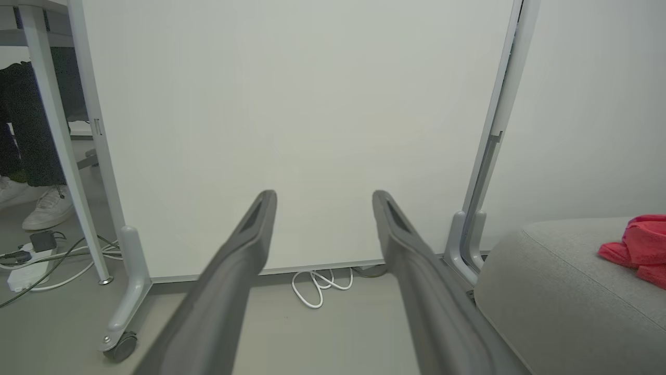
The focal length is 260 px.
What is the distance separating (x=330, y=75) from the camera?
60.0cm

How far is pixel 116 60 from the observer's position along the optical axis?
0.507 metres

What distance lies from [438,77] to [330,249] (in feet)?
1.876

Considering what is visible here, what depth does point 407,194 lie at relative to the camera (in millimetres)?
765

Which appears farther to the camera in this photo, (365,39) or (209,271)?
(365,39)

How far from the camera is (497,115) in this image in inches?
28.82

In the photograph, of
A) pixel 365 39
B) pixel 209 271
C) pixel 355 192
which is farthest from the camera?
pixel 355 192

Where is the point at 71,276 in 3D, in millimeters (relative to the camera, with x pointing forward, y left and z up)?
(781, 849, -313)

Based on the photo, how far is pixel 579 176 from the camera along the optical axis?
873mm

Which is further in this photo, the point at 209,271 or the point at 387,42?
the point at 387,42

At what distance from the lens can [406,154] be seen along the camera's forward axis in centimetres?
71.5

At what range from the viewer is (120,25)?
48.7 cm

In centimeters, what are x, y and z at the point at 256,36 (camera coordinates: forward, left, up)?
(54.2, 16.3, 31.3)

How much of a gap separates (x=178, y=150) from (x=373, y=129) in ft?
1.585

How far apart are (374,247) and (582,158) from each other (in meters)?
0.793

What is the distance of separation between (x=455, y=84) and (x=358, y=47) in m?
0.284

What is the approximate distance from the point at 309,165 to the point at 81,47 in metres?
0.539

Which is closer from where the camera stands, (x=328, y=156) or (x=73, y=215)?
(x=328, y=156)

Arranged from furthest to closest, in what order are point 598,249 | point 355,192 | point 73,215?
point 73,215 > point 355,192 > point 598,249

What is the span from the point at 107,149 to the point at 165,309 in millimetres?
459

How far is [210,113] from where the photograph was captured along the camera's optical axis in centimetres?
58.0

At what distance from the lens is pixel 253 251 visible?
8.0 centimetres

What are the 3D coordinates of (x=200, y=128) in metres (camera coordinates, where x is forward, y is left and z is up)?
(0.587, 0.307, 0.123)
